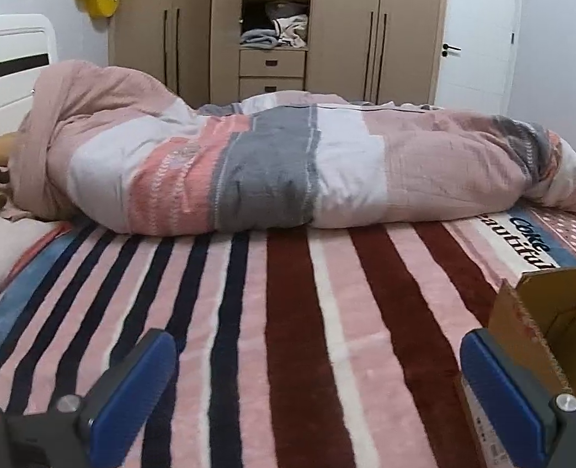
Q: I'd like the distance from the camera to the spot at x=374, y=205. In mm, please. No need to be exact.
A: 616 mm
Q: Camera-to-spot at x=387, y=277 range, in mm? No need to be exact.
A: 511 mm
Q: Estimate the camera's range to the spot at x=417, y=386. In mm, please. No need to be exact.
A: 336 mm
